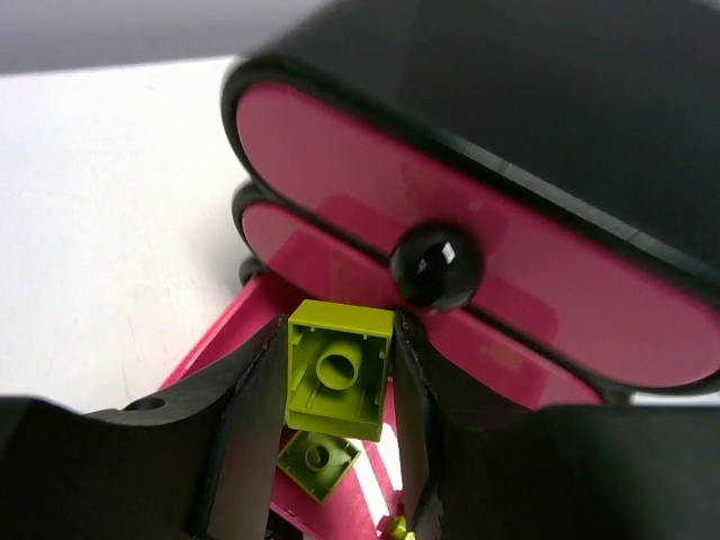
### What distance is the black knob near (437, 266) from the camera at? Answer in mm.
Around 128 millimeters.

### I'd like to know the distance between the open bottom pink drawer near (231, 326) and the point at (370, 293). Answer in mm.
Around 94 millimeters.

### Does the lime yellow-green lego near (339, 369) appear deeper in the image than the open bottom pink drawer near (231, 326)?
No.

